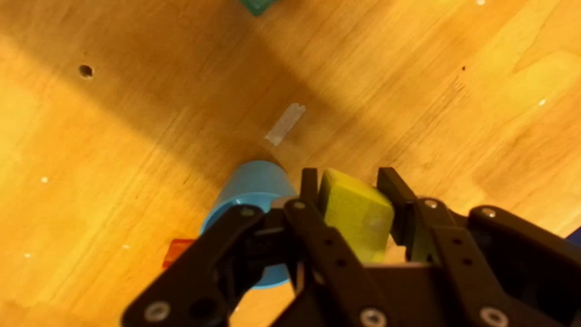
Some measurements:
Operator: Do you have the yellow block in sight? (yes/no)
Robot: yes
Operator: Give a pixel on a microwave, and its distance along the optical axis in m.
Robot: I can't see the microwave here.
